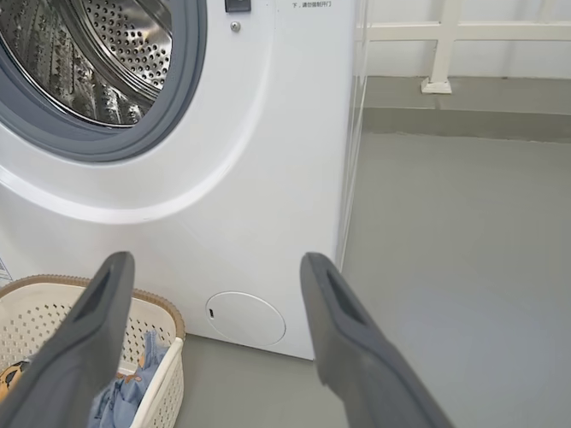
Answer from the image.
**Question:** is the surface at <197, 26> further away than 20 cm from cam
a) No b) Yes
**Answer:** b) Yes

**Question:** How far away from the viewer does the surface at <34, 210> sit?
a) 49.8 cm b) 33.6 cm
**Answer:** a) 49.8 cm

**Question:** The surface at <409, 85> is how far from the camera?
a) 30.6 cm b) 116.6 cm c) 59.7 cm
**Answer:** b) 116.6 cm

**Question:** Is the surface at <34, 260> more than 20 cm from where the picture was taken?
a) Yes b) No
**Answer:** a) Yes

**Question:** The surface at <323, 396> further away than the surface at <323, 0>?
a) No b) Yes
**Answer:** b) Yes

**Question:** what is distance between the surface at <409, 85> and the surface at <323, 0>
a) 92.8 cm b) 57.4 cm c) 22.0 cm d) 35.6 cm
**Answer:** a) 92.8 cm

